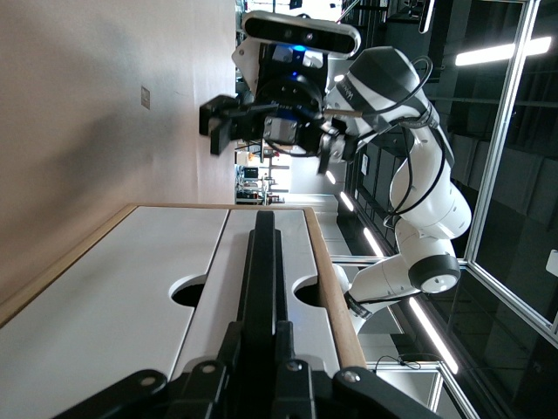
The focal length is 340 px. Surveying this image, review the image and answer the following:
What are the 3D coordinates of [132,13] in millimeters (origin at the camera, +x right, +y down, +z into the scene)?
(-165, -220, 369)

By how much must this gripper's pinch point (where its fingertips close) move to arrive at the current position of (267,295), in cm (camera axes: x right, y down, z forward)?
(0.3, -2.1, 0.5)

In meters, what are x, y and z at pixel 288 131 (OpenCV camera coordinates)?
(0.008, -0.097, 0.401)

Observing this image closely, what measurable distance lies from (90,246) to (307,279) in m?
0.185

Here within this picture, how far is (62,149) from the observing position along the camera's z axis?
25.4cm

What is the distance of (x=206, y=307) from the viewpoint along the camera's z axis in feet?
0.683

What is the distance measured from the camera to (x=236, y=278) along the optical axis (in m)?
0.240

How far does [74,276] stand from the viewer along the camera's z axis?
9.57 inches

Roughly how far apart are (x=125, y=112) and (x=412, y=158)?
477mm

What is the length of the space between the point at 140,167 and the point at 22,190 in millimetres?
205

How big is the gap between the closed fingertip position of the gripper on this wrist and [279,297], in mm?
47

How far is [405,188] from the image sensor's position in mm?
628

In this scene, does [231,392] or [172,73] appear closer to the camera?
[231,392]

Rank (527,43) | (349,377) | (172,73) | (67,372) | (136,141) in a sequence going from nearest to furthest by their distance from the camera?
1. (349,377)
2. (67,372)
3. (136,141)
4. (172,73)
5. (527,43)

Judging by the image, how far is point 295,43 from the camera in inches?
13.15

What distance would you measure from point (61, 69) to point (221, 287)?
0.658ft

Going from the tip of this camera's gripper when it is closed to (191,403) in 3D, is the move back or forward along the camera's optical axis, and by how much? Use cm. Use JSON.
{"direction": "back", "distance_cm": 7.2}

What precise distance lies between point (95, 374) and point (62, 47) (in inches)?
9.11

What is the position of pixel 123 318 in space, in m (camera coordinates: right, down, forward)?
(-0.095, 0.063, 0.201)

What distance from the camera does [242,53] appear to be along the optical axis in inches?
15.51

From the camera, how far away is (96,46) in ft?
0.977

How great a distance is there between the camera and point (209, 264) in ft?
0.860

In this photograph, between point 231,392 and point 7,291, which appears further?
point 7,291

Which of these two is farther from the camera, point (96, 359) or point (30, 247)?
point (30, 247)

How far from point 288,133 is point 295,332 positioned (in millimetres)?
269

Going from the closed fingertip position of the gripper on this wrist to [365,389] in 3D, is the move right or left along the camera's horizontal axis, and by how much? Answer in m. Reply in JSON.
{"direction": "right", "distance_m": 0.036}

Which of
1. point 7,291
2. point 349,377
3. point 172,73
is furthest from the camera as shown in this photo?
point 172,73
